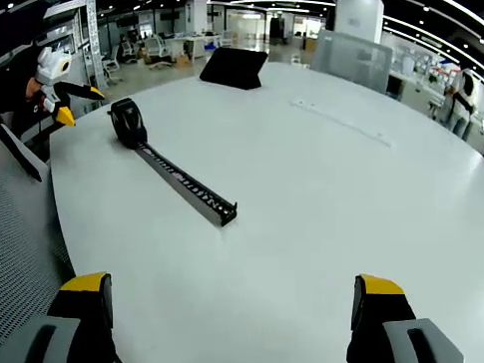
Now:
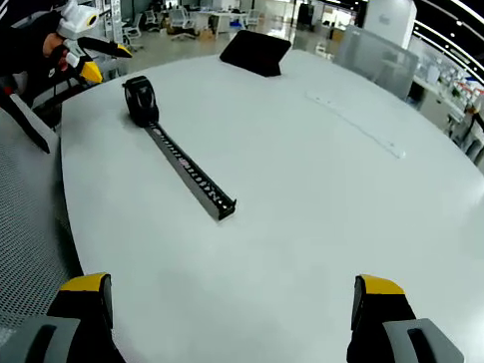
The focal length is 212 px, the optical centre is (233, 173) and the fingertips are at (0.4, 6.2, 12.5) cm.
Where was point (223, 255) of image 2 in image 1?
[229, 260]
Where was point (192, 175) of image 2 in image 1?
[187, 186]
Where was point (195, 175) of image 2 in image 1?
[190, 186]
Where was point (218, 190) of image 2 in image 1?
[216, 198]
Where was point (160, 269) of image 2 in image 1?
[160, 278]
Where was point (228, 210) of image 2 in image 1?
[230, 215]
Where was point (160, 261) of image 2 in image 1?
[163, 273]
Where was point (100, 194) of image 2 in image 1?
[95, 215]
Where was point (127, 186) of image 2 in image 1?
[122, 205]
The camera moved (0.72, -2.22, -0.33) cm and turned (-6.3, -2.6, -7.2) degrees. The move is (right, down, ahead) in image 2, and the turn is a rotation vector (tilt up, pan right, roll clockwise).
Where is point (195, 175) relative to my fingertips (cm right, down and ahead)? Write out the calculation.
In image 1: (190, 186)
Lens distortion: small
With the camera's turn undone = (190, 186) rotated by (6.3, 2.6, 7.2) degrees = (200, 158)
Shift in y = 158 − 175 = -17 px
Pixels from centre = 158 − 173 = -15 px
Depth = (focal length × move down − pixels from centre × move ahead) / shift = (212 × (-2.22) − (-15) × (-0.33)) / (-17) = (-470.64 − 4.95) / (-17) = -475.59 / (-17) = 28.0 cm
Right of the camera = (x − centre x) × depth / focal length = (195 − 233) × 28.0 / 212 = -5.0 cm
Down from the camera = (y − centre y) × depth / focal length = (175 − 173) × 28.0 / 212 = 0.3 cm
From the fingertips = (right, down, depth) − fingertips = (-5.0, 0.3, 28.0) − (0.4, 6.2, 12.5) = (-5.4, -5.9, 15.5) cm
Would closing now pinch that exact spot? no
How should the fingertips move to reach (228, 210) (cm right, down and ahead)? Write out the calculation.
In image 1: (230, 215)
Lens distortion: small
With the camera's turn undone = (230, 215) rotated by (6.3, 2.6, 7.2) degrees = (236, 191)
Shift in y = 191 − 210 = -19 px
Pixels from centre = 191 − 173 = 18 px
Depth = (focal length × move down − pixels from centre × move ahead) / shift = (212 × (-2.22) − 18 × (-0.33)) / (-19) = (-470.64 − (-5.94)) / (-19) = -464.7 / (-19) = 24.5 cm
Right of the camera = (x − centre x) × depth / focal length = (228 − 233) × 24.5 / 212 = -0.6 cm
Down from the camera = (y − centre y) × depth / focal length = (210 − 173) × 24.5 / 212 = 4.3 cm
From the fingertips = (right, down, depth) − fingertips = (-0.6, 4.3, 24.5) − (0.4, 6.2, 12.5) = (-1.0, -1.9, 12.0) cm
Would closing now pinch that exact spot? no
